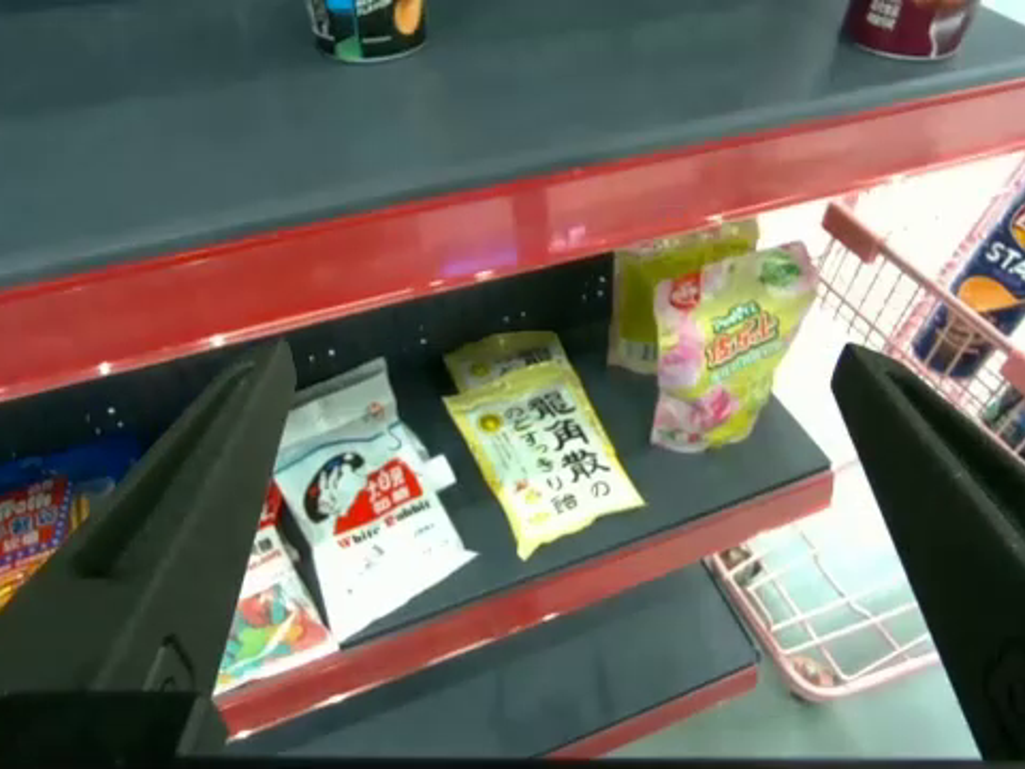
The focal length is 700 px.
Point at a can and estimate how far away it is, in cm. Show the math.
Position in the image: (368, 30)
Endpoints: (314, 30), (423, 30)
Span in the image = 423 − 314 = 109 px
Physical span ≈ 5.9 cm
Depth = focal length × physical span ÷ span in the image = 700 × 5.9 ÷ 109 = 37.9 cm
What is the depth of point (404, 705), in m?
0.91
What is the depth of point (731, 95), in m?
0.34
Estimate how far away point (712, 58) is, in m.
0.38
